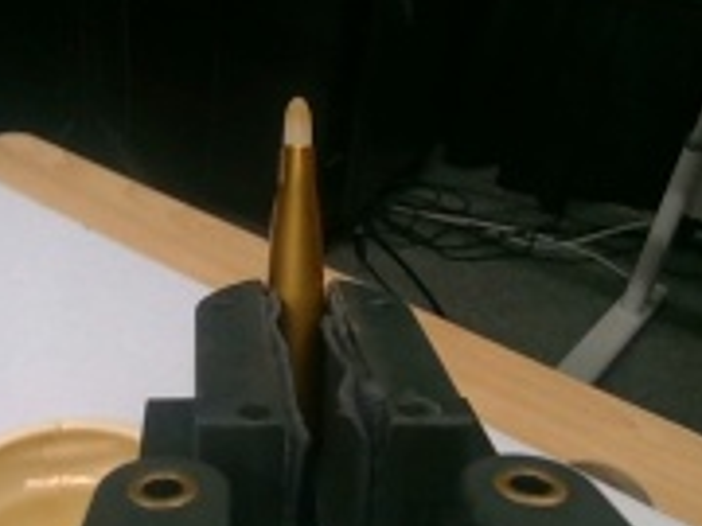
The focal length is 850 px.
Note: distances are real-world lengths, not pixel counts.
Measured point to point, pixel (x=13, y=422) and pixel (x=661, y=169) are 2.0m apart.
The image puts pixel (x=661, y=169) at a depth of 2.2m.
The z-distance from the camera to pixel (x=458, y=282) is 1.9m.
